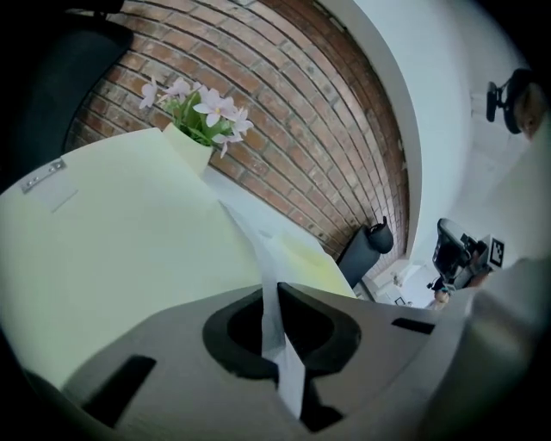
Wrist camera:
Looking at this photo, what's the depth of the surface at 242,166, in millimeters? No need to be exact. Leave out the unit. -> 409
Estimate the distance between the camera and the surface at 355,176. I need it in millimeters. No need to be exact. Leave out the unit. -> 527
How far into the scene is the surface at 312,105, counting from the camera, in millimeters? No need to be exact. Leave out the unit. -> 332
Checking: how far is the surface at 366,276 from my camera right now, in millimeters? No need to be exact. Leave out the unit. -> 1430
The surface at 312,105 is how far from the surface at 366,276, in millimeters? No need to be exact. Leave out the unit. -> 1911
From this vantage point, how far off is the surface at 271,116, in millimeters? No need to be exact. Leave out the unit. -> 336
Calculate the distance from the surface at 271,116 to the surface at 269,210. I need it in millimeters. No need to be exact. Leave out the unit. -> 322
